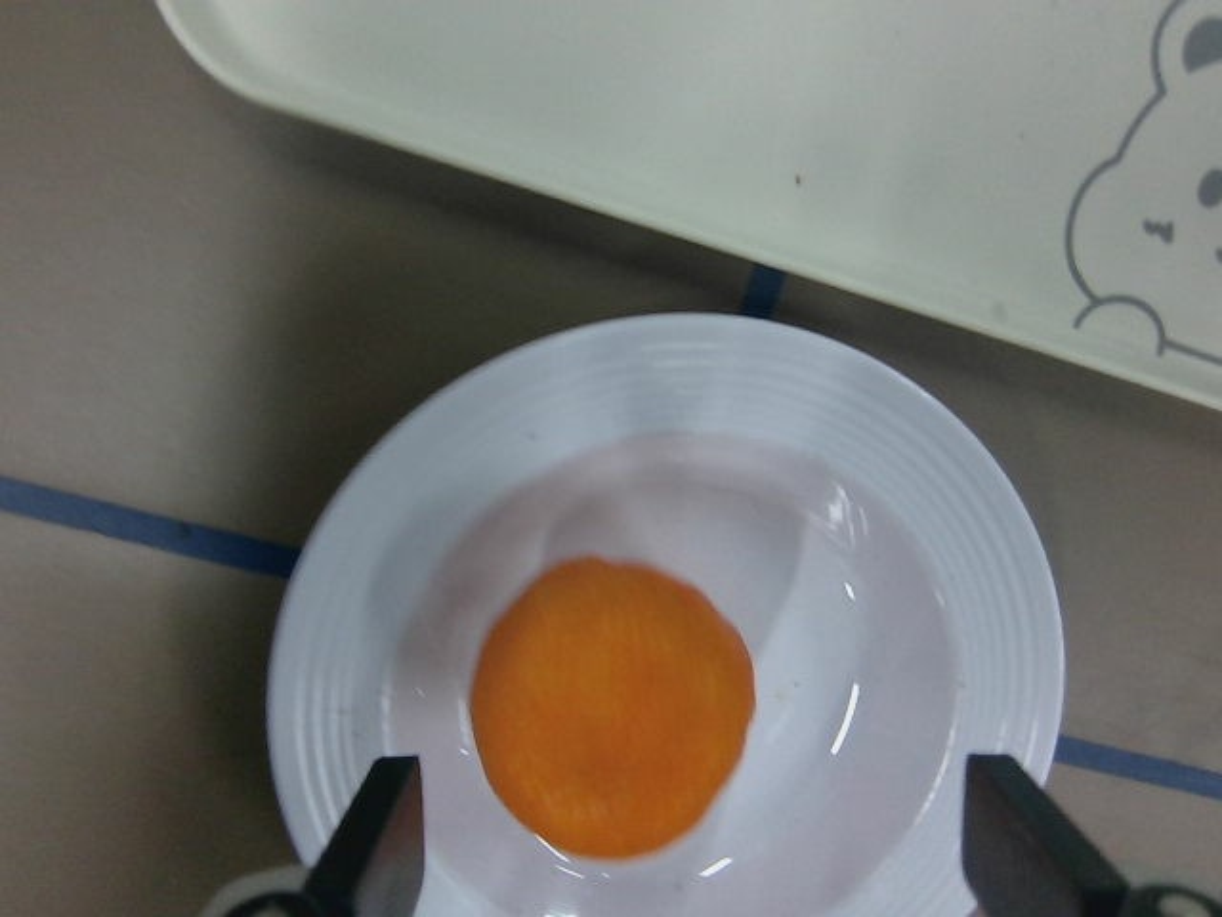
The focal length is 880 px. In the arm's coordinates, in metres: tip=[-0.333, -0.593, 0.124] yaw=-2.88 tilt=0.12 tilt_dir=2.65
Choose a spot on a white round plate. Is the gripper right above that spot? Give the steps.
White round plate: pixel (749, 457)
Going straight down, the gripper lands at: (622, 576)
Error right in the picture ≈ 0.035 m
Error up in the picture ≈ 0.039 m
Picture right, in the arm's axes = (cos(yaw), sin(yaw)) = (cos(-2.88), sin(-2.88)) = (-0.966, -0.259)
Picture up, in the arm's axes = (-sin(yaw), cos(yaw)) = (0.259, -0.966)
Move = error right × picture right + error up × picture up = 0.035 × (-0.966, -0.259) + 0.039 × (0.259, -0.966) = (-0.024, -0.047) m
New position = tip + move = (-0.333, -0.593) + (-0.024, -0.047) = (-0.357, -0.640) m
Distance to move = √((-0.024)² + (-0.047)²) = 0.053 m
Lined up (within 0.02 m)? 0.053 ≥ 0.02, so no
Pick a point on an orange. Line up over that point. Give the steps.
Orange: pixel (621, 784)
Going straight down, the gripper lands at: (622, 576)
Error right in the picture ≈ -0.006 m
Error up in the picture ≈ -0.039 m
Picture right, in the arm's axes = (cos(yaw), sin(yaw)) = (cos(-2.88), sin(-2.88)) = (-0.966, -0.259)
Picture up, in the arm's axes = (-sin(yaw), cos(yaw)) = (0.259, -0.966)
Move = error right × picture right + error up × picture up = -0.006 × (-0.966, -0.259) + (-0.039) × (0.259, -0.966) = (-0.004, 0.039) m
New position = tip + move = (-0.333, -0.593) + (-0.004, 0.039) = (-0.337, -0.554) m
Distance to move = √((-0.004)² + 0.039²) = 0.039 m
Lined up before the move (within 0.02 m)? 0.039 ≥ 0.02, so no
